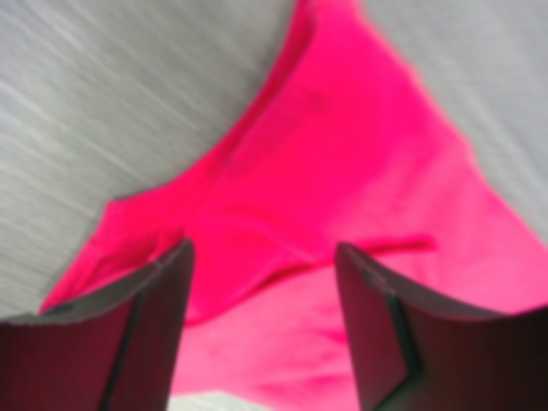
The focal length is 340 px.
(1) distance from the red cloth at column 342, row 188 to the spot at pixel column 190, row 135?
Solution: 85 millimeters
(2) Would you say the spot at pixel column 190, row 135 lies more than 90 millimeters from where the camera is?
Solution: Yes
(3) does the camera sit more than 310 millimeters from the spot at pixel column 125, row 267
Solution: No
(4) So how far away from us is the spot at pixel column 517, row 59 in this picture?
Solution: 186 millimeters
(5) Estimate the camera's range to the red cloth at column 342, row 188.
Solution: 185 millimeters
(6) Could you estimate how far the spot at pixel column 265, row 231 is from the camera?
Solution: 179 millimeters
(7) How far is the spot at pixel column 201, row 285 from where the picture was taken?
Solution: 178 millimeters
